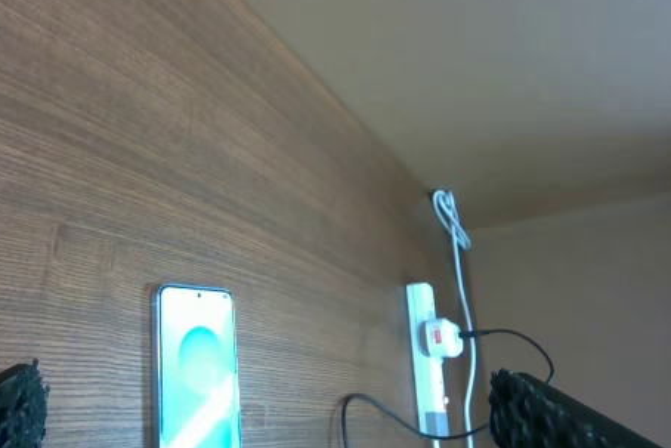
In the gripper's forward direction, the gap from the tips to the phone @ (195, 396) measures 14.9 centimetres.
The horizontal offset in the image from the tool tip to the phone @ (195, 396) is 5.0 centimetres to the left.
